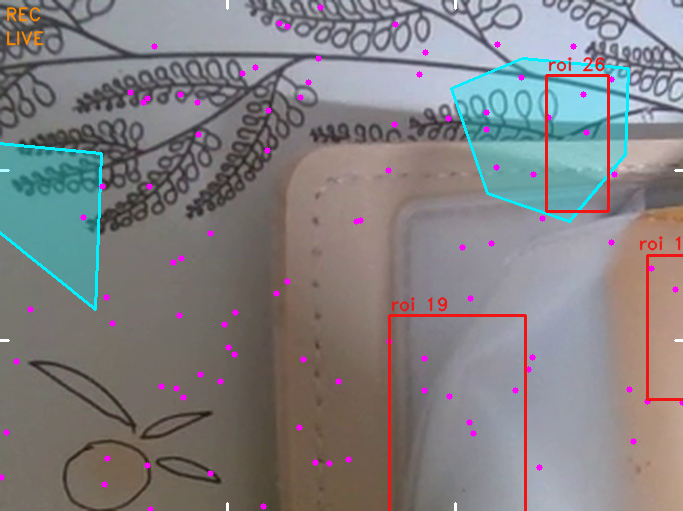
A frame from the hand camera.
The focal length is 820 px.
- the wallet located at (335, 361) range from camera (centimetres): 8.4
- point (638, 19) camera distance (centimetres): 9.6
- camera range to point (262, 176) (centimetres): 8.2
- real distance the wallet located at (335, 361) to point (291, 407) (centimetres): 0.7
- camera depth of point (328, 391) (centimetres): 8.5
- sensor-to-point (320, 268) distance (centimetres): 8.4
